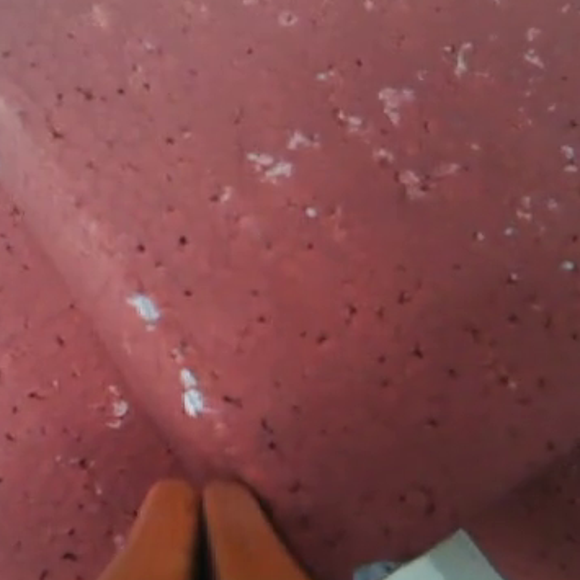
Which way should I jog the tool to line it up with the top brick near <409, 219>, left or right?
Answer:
Right.
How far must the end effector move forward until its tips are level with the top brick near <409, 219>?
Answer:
0.8 in.
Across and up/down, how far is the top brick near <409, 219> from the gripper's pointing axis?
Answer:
Right 1.2 in / up 1.7 in.
